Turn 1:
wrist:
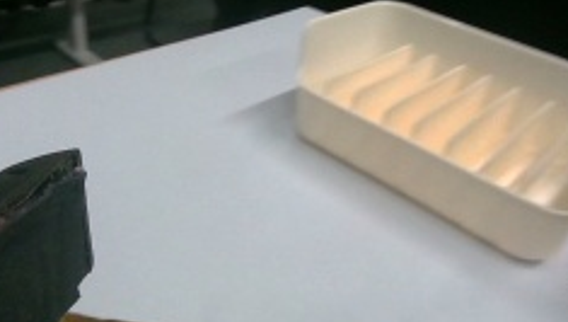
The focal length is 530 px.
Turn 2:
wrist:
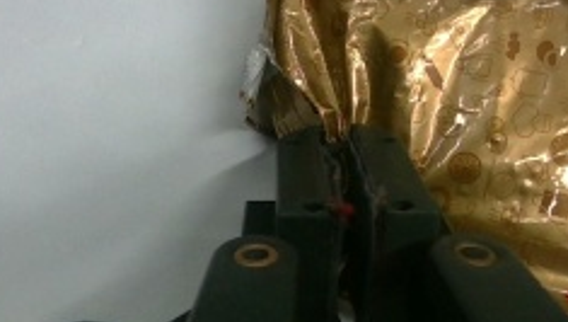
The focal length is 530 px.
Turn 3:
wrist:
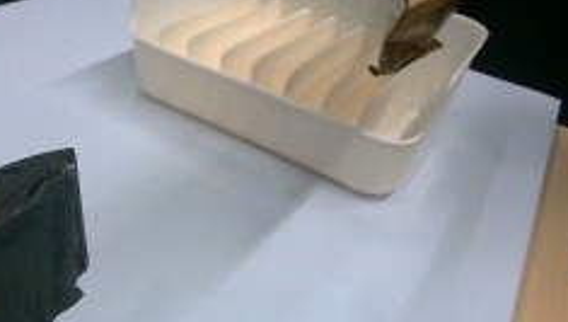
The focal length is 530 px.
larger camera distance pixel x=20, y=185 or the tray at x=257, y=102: The tray at x=257, y=102
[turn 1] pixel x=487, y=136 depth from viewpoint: 0.372m
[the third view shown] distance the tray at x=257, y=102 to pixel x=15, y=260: 0.275m
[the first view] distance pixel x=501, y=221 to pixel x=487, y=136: 0.068m
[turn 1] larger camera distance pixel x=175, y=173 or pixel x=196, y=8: Pixel x=196, y=8
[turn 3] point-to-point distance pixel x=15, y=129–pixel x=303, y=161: 0.190m
